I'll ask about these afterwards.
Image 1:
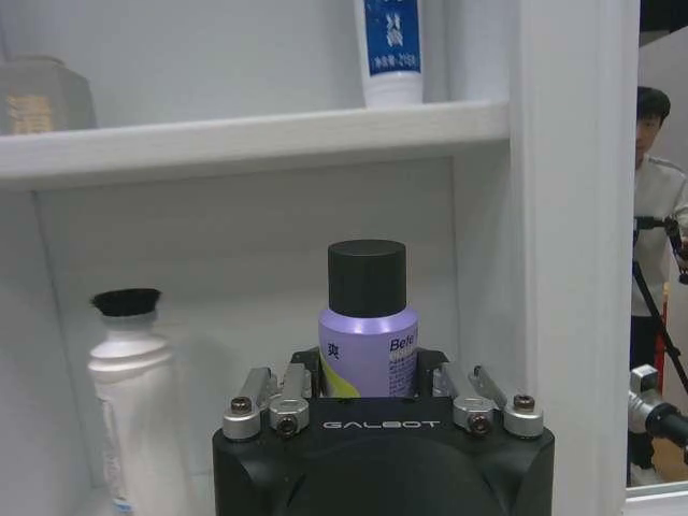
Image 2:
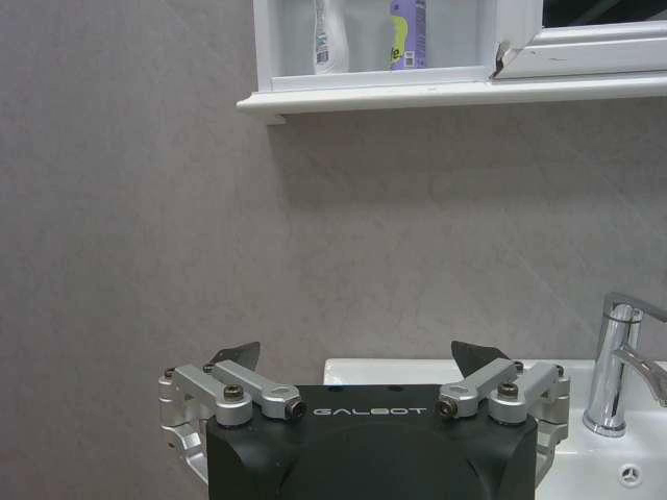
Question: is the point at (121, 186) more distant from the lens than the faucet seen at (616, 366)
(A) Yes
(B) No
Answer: A

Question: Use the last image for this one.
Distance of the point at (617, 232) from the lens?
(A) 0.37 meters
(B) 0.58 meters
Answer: B

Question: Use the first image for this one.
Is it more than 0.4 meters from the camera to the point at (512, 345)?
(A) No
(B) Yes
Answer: A

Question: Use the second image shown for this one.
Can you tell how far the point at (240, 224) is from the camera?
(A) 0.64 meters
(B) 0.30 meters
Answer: A

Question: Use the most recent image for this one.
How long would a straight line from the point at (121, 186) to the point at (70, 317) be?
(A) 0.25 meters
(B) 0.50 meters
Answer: A

